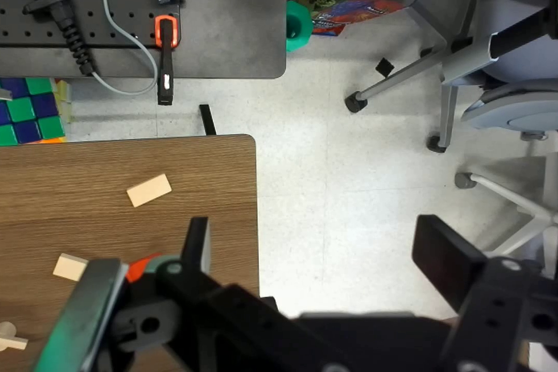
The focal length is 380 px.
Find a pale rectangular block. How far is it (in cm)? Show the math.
Position in the image: (149, 190)
Endpoints: (130, 198), (168, 182)
Size in the image = sqrt((168 - 130)^2 + (198 - 182)^2) = 41 px
Actual size: about 6.0 cm
Depth = focal length * actual size / size in the image = 380 * 6.0 / 41 = 55.6 cm
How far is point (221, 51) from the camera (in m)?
0.56
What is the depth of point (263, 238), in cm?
146.1
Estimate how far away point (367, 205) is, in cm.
154.0
